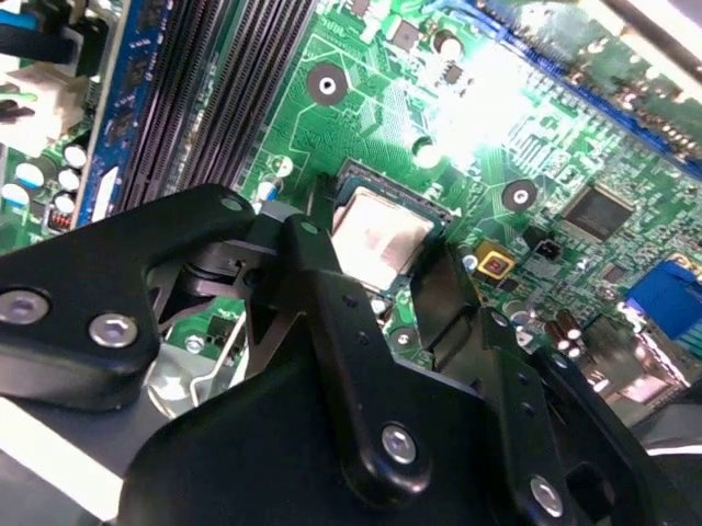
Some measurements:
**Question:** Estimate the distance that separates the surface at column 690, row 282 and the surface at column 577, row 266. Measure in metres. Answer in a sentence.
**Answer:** Going straight from the surface at column 690, row 282 to the surface at column 577, row 266 covers 0.042 metres.

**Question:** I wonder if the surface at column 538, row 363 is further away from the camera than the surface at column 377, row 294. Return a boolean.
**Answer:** False

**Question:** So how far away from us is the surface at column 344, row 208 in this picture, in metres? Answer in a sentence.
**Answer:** Along the camera's viewing axis, the surface at column 344, row 208 is 0.146 metres out.

